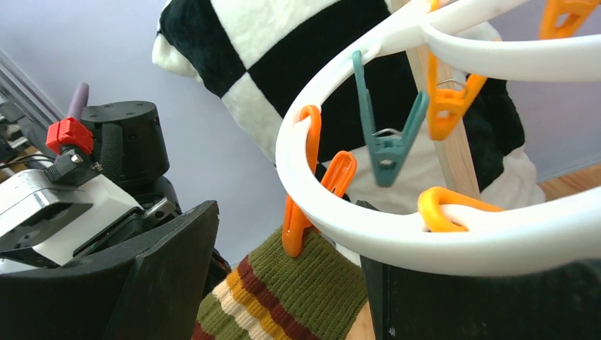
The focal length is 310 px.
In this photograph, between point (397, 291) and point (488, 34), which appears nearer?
point (397, 291)

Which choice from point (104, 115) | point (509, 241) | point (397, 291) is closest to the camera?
point (509, 241)

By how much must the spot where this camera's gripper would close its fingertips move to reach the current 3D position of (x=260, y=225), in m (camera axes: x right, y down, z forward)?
(-0.081, 0.115, 0.567)

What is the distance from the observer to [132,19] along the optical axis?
47.9cm

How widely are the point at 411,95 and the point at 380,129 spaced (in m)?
0.05

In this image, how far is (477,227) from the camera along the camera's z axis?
0.222ft

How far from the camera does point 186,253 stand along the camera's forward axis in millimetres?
107

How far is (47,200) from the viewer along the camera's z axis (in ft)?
0.50

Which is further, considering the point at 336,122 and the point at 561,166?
the point at 561,166

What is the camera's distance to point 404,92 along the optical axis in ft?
1.05

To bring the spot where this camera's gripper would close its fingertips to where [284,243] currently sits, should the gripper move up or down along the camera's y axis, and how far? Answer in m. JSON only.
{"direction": "down", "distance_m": 0.021}

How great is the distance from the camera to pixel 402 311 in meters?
0.08

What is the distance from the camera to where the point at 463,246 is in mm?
67

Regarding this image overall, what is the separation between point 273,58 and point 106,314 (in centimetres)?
30.3

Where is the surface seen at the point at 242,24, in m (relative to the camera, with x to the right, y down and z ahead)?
(-0.058, -0.152, 0.321)

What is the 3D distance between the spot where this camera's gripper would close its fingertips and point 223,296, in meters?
0.07

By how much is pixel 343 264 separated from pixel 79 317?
0.13m

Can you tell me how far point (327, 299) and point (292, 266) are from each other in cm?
2.5

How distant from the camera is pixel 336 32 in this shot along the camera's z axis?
302 mm

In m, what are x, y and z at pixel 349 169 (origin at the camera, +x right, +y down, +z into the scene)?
(0.026, 0.001, 0.153)

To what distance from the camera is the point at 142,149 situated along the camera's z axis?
24.6 cm

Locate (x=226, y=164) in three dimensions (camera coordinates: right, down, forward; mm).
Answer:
(-146, -7, 627)

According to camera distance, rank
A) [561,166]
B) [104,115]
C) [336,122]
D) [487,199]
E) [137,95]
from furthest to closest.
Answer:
[561,166], [137,95], [487,199], [336,122], [104,115]

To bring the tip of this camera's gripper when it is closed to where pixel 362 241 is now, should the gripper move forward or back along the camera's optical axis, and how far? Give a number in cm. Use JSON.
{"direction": "back", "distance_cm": 6.6}

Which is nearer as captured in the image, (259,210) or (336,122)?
(336,122)

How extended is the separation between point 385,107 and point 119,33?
17.48 inches

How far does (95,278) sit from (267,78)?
1.010 ft
